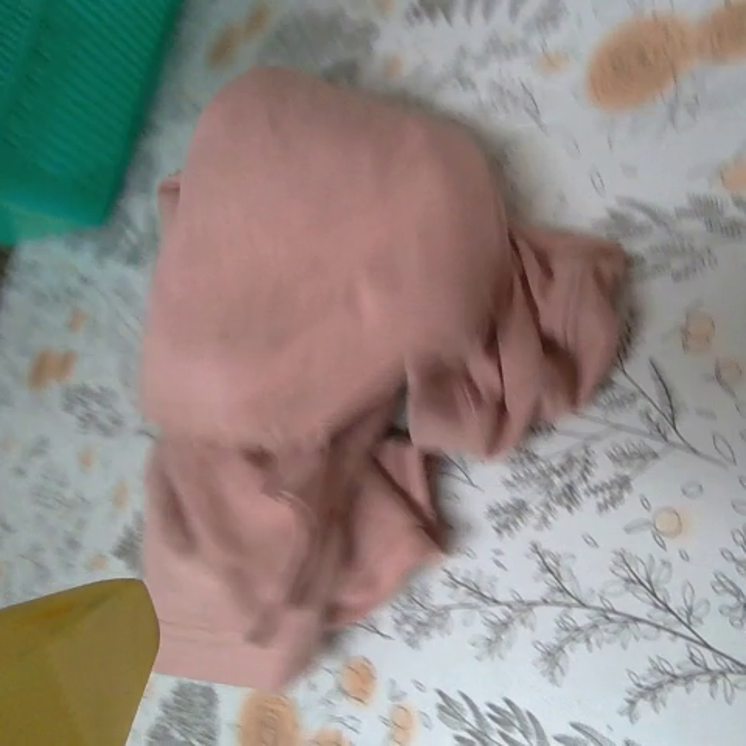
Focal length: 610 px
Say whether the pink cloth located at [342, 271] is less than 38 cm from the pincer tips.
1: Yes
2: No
1

